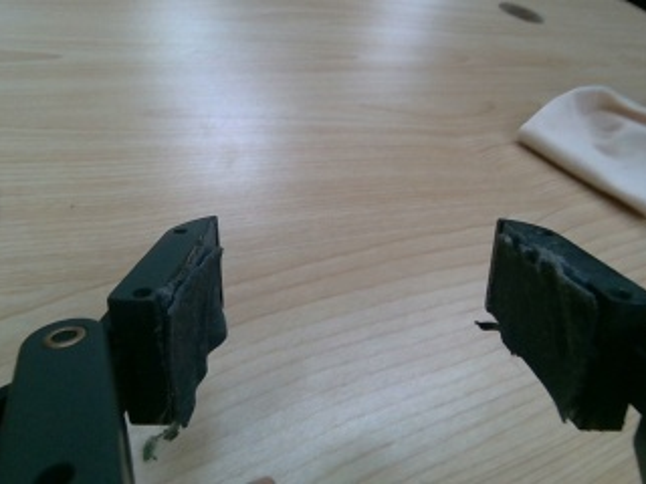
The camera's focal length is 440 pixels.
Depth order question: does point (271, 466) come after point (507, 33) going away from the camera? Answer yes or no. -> No.
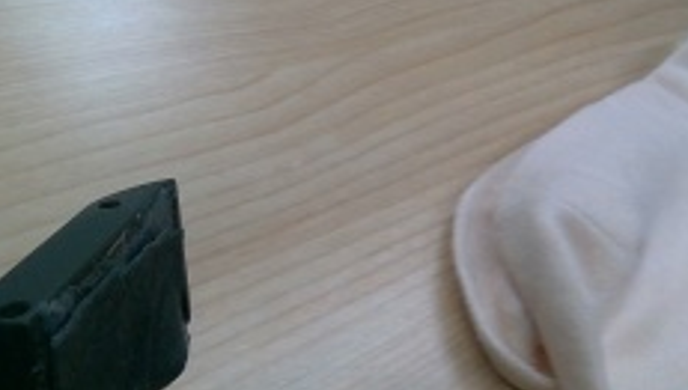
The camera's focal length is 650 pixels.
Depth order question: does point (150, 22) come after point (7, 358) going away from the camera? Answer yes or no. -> Yes.
